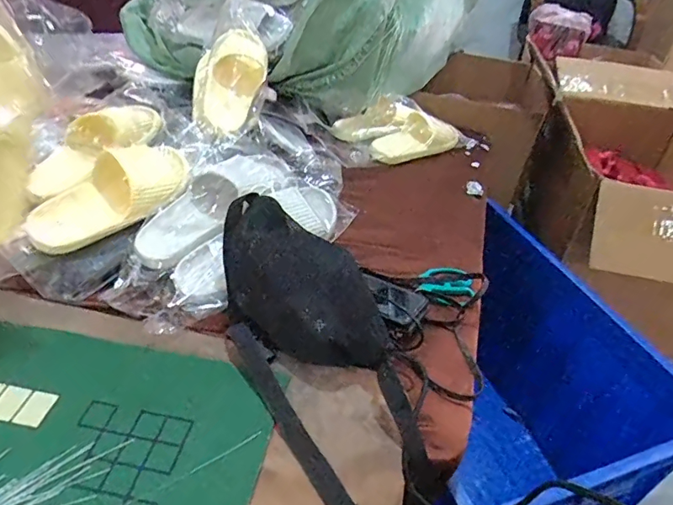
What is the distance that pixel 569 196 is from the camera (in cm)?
120.0

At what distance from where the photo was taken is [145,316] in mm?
618

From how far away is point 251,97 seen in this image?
2.823ft

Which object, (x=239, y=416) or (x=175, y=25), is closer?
(x=239, y=416)

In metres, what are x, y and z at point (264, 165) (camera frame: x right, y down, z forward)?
(-0.110, -0.133, 0.733)

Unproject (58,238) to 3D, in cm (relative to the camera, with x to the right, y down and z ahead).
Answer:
(-37.9, -1.9, 65.6)

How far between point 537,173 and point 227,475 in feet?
3.30

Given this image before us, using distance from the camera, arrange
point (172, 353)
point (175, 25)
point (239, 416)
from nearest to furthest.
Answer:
point (239, 416)
point (172, 353)
point (175, 25)

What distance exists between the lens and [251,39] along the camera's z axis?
0.87m

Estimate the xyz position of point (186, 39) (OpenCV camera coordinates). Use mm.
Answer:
(-343, -485, 1097)

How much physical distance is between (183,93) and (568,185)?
3.007 feet

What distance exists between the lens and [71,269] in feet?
2.15

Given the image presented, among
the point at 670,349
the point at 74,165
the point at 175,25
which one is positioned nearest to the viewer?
the point at 74,165

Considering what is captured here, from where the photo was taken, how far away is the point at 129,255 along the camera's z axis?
0.66 m

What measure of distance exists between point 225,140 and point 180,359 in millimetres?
382

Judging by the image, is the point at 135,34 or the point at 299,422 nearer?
the point at 299,422

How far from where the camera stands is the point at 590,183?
109.8cm

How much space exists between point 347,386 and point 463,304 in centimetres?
24.8

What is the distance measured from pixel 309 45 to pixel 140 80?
1.244 ft

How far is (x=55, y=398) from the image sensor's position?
1.713ft

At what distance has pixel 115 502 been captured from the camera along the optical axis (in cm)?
44.4

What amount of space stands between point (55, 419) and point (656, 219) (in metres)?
1.29

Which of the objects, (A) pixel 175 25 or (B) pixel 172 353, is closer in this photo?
(B) pixel 172 353
